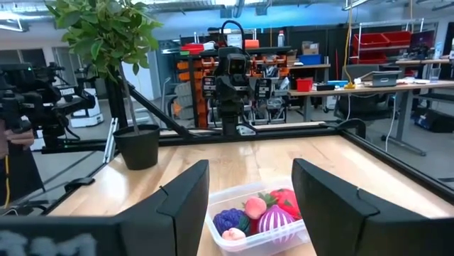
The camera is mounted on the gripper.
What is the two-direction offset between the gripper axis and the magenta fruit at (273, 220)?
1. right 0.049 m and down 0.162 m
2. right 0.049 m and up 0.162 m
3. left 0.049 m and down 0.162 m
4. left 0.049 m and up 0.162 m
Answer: 1. right 0.049 m and down 0.162 m
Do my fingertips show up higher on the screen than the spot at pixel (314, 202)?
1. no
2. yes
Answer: 2. yes
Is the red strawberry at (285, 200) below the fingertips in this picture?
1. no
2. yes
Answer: 2. yes
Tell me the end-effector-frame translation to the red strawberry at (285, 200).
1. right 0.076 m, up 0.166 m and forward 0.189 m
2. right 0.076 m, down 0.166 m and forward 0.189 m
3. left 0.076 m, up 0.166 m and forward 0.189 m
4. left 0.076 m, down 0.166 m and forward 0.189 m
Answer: 2. right 0.076 m, down 0.166 m and forward 0.189 m
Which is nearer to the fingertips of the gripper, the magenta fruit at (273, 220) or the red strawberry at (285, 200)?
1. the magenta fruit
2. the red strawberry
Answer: 1. the magenta fruit
